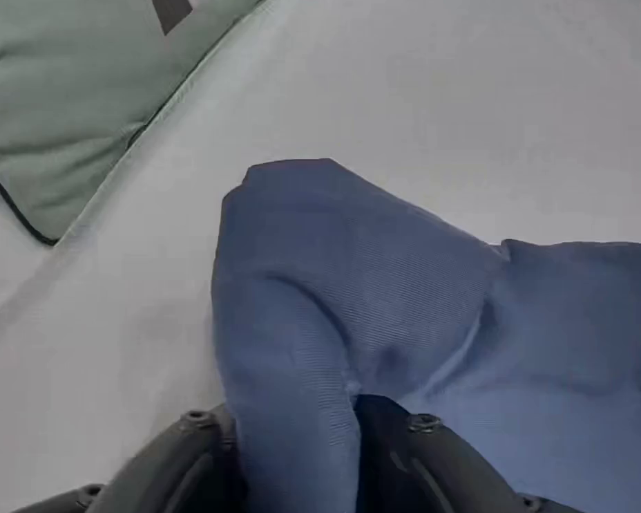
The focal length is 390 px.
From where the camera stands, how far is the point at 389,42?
25.2cm

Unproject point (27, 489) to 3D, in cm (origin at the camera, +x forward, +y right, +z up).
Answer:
(12.6, -13.3, -10.9)

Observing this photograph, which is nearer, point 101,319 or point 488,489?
point 488,489

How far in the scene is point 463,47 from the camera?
0.836 ft

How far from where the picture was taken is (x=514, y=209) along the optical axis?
0.640ft

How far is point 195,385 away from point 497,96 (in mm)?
248

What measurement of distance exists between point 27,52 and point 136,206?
0.101 meters

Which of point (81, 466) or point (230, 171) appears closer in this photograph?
point (81, 466)

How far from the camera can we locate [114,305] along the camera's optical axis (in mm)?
166

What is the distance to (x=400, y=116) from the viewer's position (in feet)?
0.720

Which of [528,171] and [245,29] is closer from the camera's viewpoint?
[528,171]

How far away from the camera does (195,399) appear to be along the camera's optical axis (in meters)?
0.149

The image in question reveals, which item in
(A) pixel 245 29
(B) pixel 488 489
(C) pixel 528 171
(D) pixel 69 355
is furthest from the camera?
(A) pixel 245 29

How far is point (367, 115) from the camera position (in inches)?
8.64

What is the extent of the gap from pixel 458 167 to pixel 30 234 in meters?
0.240

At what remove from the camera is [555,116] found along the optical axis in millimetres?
228

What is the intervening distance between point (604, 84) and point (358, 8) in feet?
0.711

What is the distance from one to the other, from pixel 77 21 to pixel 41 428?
0.653 ft

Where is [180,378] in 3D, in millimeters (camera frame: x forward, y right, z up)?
(153, -58, -52)

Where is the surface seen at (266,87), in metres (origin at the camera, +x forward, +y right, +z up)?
(0.226, -0.034, 0.104)

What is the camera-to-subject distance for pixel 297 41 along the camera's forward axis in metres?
0.248

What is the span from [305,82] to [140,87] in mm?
101

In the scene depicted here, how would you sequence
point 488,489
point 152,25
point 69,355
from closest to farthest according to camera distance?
point 488,489 → point 69,355 → point 152,25
